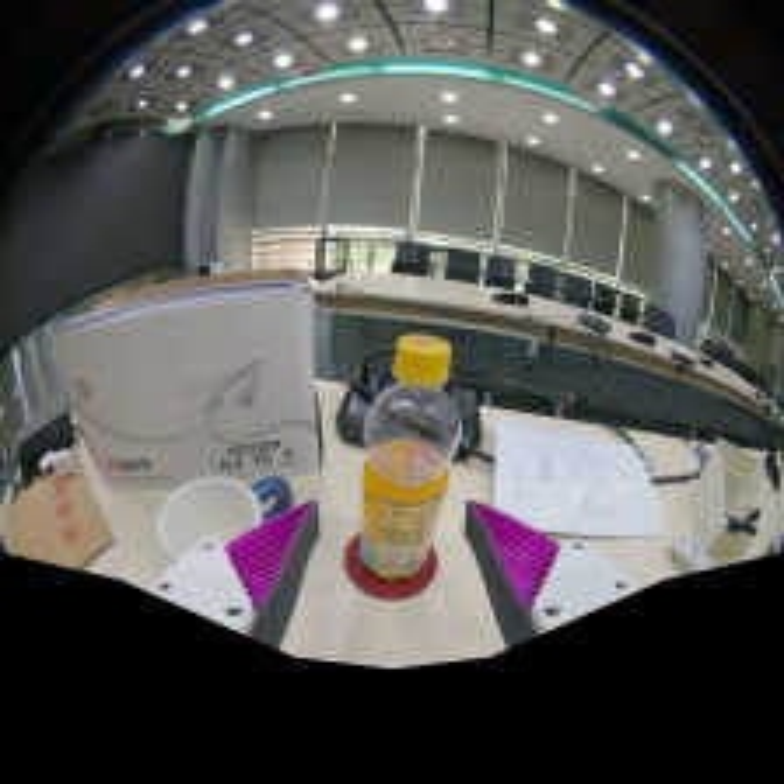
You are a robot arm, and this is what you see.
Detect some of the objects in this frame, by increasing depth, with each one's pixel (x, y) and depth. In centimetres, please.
- orange juice bottle: [411, 432]; 16.1 cm
- white cardboard box: [169, 390]; 23.4 cm
- red round coaster: [369, 582]; 23.6 cm
- white mug: [218, 509]; 23.7 cm
- white paper sheet: [568, 484]; 34.8 cm
- black office chair: [540, 278]; 408.7 cm
- black office chair: [460, 264]; 417.1 cm
- black office chair: [411, 257]; 418.7 cm
- black office chair: [575, 292]; 425.0 cm
- black office chair: [502, 271]; 435.2 cm
- black office chair: [628, 306]; 451.4 cm
- black office chair: [603, 299]; 455.4 cm

